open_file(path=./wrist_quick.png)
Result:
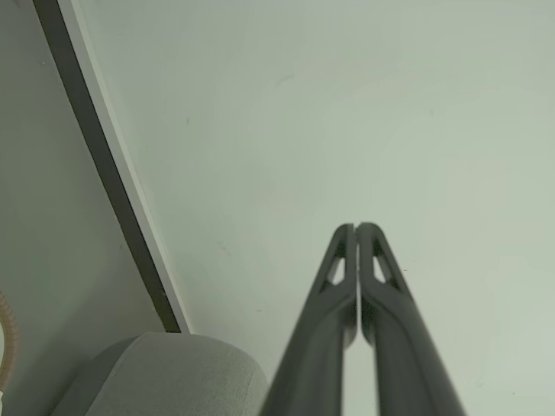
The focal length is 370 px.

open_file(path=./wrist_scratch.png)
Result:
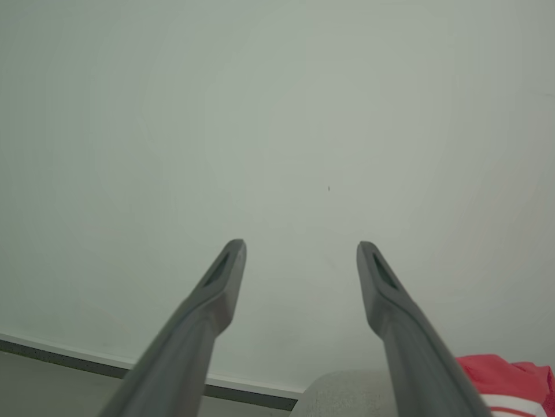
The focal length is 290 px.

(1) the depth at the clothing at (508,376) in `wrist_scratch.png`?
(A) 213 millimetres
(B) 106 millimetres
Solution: A
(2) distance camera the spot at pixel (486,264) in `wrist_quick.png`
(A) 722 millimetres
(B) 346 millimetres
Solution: A
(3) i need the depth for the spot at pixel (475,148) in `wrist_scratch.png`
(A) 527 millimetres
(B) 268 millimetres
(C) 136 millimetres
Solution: A
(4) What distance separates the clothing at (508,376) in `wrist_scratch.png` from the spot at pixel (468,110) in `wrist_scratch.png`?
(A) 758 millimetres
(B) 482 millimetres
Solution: B
